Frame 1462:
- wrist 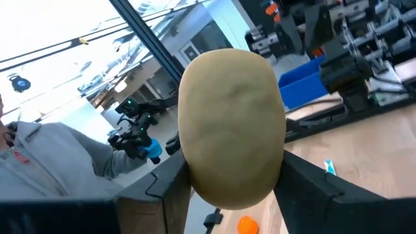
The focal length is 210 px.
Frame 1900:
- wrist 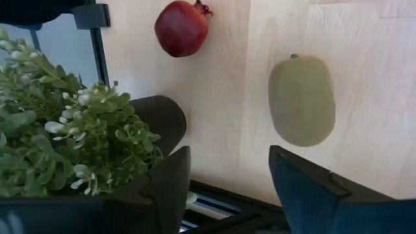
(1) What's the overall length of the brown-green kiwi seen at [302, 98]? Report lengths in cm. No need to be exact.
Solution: 7cm
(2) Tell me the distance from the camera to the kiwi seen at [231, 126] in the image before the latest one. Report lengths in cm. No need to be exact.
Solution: 8cm
